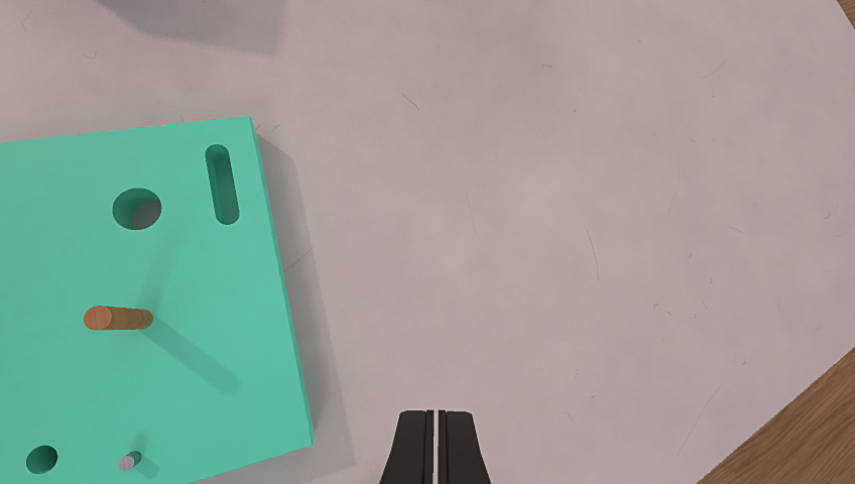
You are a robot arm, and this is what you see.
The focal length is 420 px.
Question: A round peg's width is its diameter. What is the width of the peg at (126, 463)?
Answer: 0.005 metres

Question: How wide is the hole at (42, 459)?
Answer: 0.010 metres

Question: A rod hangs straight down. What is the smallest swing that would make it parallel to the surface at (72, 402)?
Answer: 90 degrees

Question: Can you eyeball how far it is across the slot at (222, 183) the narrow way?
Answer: 0.010 metres

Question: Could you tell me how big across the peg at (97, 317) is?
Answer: 0.008 metres

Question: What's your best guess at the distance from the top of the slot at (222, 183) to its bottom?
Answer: 0.017 metres

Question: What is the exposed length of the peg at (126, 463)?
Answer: 0.006 metres

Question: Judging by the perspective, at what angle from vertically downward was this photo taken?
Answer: 17 degrees

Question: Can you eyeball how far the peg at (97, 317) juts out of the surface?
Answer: 0.033 metres

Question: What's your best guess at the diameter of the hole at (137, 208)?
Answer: 0.018 metres

